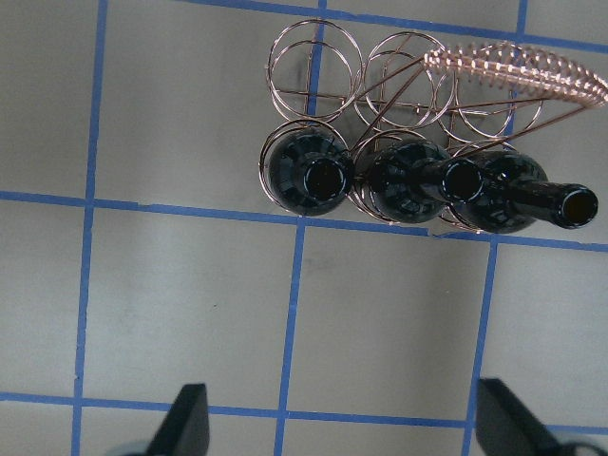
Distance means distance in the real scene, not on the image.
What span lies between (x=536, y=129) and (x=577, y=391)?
0.337 meters

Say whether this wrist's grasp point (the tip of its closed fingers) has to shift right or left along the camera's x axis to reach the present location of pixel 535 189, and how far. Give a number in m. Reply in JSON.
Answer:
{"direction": "right", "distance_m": 0.148}

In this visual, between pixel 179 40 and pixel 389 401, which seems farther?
pixel 389 401

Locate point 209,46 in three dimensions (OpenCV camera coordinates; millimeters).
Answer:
(-113, -201, 493)

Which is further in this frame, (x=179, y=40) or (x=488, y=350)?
(x=488, y=350)

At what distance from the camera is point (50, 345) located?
20.26 inches

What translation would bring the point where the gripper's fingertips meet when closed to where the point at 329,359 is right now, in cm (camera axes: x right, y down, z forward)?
(1.3, 10.4, 37.6)

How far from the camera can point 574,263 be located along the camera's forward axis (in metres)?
0.542

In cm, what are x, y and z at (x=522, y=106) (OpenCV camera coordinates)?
(25.1, -14.0, 51.9)

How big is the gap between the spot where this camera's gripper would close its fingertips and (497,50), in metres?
0.160

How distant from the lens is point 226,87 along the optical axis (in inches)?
19.64

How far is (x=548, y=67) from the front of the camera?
0.642 ft

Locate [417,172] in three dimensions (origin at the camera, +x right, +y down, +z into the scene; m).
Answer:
(0.081, -0.040, 0.332)

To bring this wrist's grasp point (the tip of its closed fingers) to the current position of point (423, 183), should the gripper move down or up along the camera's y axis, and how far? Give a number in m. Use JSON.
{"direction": "up", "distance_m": 0.089}

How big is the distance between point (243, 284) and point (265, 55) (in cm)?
26.6

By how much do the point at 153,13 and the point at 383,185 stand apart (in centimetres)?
33.5

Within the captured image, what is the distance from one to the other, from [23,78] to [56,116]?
0.054 meters

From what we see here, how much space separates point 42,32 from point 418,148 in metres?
0.431

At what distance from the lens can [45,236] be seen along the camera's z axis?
19.79 inches

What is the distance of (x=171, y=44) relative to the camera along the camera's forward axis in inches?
19.33

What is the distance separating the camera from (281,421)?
54.0 centimetres

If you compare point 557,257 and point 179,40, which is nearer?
point 179,40

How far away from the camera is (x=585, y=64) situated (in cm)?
51.9

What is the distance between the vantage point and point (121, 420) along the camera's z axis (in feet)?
1.732

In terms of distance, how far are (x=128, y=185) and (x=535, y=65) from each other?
1.431 ft
